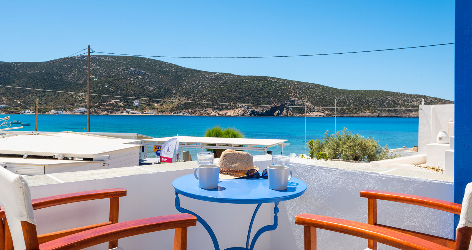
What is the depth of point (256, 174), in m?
1.579
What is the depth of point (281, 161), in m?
1.547
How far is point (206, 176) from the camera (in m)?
1.321
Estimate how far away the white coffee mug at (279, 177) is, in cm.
132.6
